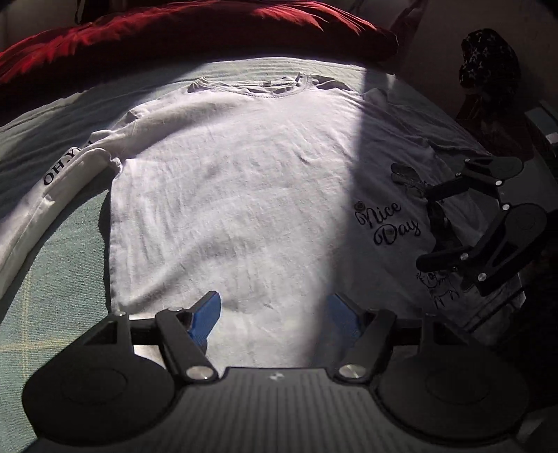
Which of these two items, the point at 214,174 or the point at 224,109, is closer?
the point at 214,174

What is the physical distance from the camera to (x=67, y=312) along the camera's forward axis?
0.146 meters

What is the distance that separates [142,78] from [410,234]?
1.699 feet

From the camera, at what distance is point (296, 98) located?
0.377 m

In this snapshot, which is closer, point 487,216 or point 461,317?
point 461,317

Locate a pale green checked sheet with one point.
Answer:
(52, 278)

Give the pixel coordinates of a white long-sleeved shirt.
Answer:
(243, 192)

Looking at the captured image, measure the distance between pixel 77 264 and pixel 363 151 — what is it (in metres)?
0.339

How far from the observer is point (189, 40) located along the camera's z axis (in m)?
0.462

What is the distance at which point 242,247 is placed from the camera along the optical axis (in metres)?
0.206

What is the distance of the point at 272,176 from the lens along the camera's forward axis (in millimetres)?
256

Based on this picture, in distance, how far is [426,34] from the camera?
1184mm

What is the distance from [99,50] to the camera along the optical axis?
366 millimetres

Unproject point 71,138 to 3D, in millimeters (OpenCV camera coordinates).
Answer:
(-291, -136, 265)

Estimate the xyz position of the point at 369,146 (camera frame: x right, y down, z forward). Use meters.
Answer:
(0.126, -0.118, 0.321)

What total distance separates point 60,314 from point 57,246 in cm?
6.7

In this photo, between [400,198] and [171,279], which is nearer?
[171,279]

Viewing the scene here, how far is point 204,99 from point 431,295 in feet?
1.182

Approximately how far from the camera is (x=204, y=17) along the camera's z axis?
450mm
